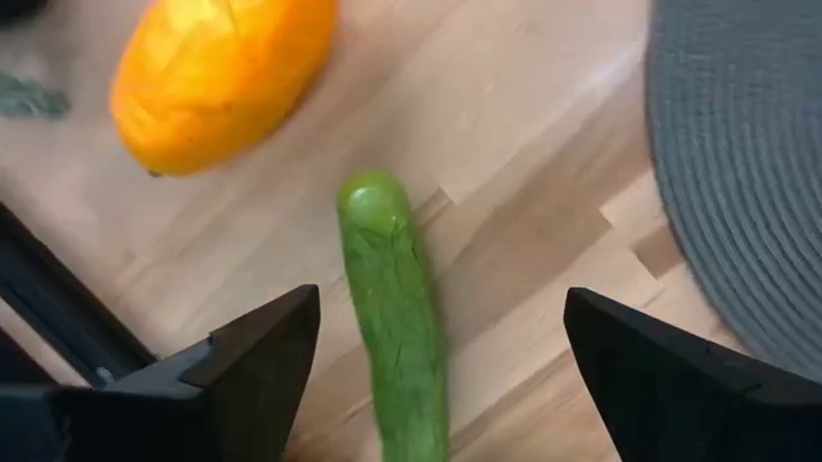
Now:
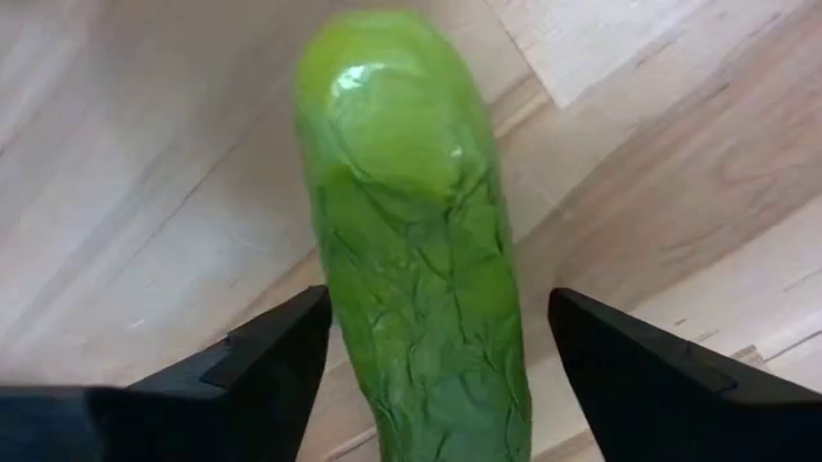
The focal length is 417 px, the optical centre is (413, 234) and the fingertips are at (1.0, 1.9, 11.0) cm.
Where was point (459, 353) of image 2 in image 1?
[401, 303]
